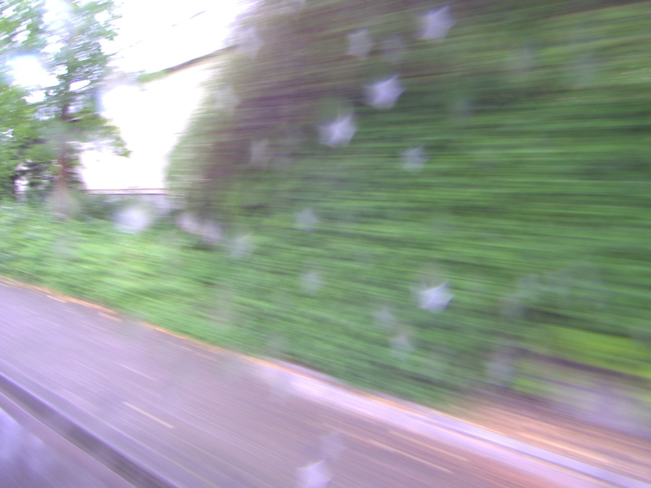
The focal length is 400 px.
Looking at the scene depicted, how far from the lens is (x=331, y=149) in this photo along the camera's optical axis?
4104mm

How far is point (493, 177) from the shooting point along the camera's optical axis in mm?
3227

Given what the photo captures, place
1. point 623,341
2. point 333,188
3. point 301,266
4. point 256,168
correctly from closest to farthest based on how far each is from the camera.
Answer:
point 623,341 → point 333,188 → point 301,266 → point 256,168

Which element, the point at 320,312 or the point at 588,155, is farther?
the point at 320,312

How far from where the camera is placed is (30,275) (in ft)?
24.4

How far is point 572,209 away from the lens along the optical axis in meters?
2.90

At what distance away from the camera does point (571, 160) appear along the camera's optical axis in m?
2.87

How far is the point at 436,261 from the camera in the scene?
3394 millimetres

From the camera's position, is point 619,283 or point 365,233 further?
point 365,233

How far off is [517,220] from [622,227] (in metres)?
0.68

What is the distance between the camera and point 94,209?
42.3 ft

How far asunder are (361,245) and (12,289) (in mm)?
6769

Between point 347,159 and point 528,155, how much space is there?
1.57 m

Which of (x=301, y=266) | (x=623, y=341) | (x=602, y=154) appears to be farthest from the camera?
(x=301, y=266)

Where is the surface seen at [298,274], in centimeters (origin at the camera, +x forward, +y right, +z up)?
(436, -30, -32)

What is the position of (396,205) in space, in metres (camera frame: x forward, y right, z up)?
(3.60, 0.64, 0.33)

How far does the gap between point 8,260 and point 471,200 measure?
8952 millimetres

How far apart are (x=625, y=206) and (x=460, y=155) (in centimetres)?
119

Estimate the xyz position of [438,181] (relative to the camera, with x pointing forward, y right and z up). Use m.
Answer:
(3.35, 0.94, 0.50)

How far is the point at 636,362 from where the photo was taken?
294cm

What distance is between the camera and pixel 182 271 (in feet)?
23.7

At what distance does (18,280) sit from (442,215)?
813cm

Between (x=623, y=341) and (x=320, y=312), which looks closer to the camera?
(x=623, y=341)
